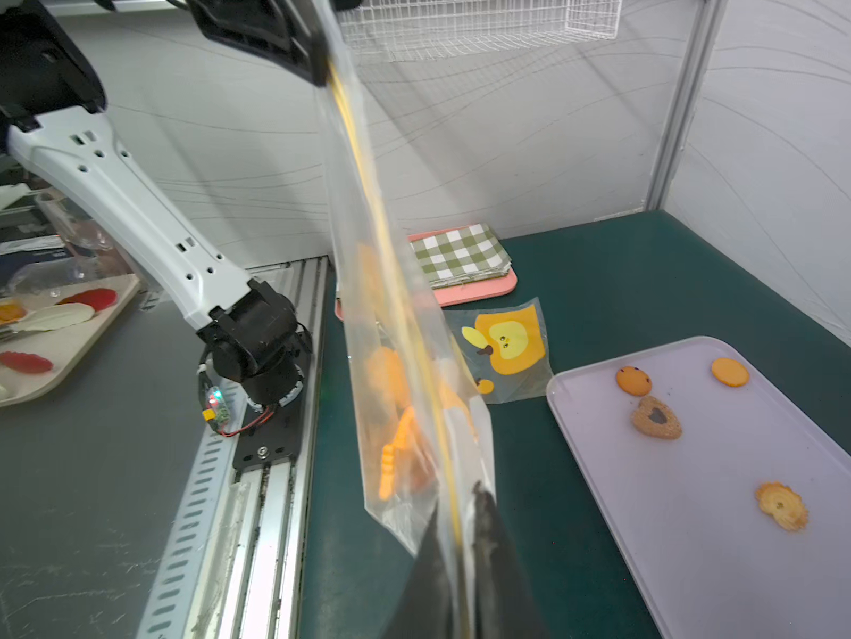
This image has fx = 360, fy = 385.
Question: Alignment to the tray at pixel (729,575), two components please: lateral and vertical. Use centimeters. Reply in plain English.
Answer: Needs 23.8 centimetres right and 25.2 centimetres down to point at the tray at pixel (729,575).

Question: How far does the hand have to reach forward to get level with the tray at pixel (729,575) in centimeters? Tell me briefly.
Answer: Around 12.7 centimetres forward.

